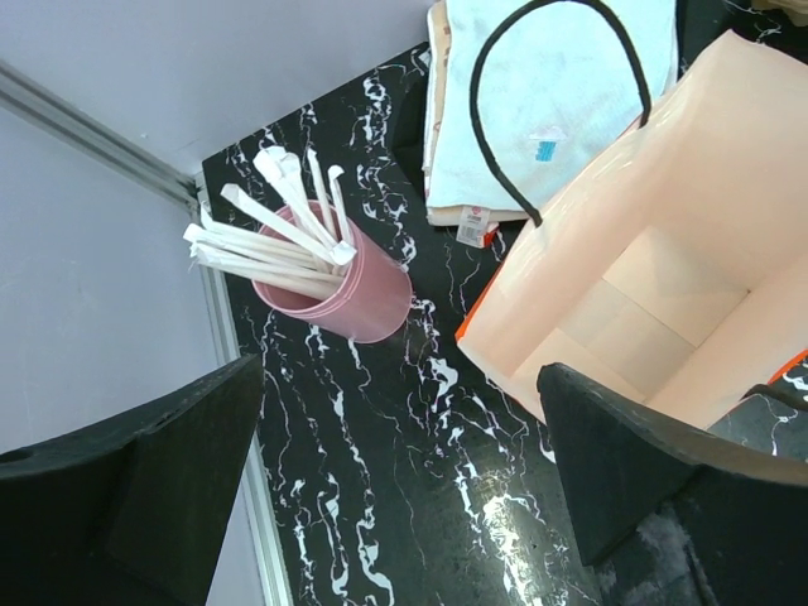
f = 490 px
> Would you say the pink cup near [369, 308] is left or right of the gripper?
Left
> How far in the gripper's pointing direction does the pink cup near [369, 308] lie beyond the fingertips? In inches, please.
About 8.9 in
